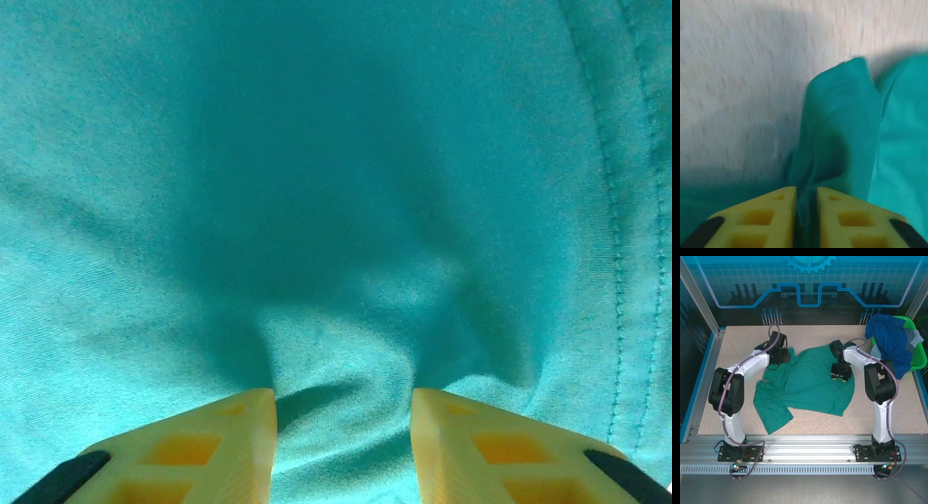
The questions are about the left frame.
Is the gripper lined up with the cloth seen at x=336, y=189 to within 0.78 inches? (Y/N) N.
How far from the camera would you say the cloth seen at x=336, y=189 is? Measure in inches. Number only. 3.1
